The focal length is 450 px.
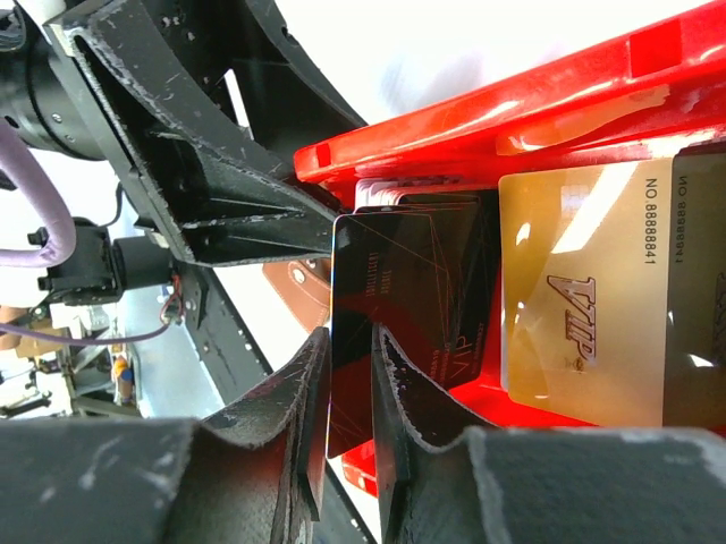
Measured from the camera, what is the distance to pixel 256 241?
0.186m

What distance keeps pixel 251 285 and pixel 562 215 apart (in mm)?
317

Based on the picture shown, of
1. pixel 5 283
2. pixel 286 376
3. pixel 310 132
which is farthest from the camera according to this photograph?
pixel 5 283

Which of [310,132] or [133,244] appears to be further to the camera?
[133,244]

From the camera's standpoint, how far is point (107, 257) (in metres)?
0.485

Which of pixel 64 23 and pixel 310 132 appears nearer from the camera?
pixel 64 23

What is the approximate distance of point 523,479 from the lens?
0.102ft

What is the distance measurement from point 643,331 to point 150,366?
0.804 metres

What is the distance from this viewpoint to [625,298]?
0.121 m

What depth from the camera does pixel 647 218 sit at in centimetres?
11.3

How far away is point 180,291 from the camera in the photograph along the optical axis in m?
0.544

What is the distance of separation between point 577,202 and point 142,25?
0.434 ft

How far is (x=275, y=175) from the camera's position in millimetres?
152

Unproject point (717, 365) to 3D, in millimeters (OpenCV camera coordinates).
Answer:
(95, 24, 118)

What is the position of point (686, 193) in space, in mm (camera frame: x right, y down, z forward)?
(81, -21, 109)

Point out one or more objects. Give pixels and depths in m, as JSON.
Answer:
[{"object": "dark card", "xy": [421, 272], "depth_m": 0.149}, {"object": "gold VIP card", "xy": [579, 306], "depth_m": 0.131}]

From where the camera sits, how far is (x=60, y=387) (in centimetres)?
237.5

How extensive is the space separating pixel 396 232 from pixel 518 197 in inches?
1.56
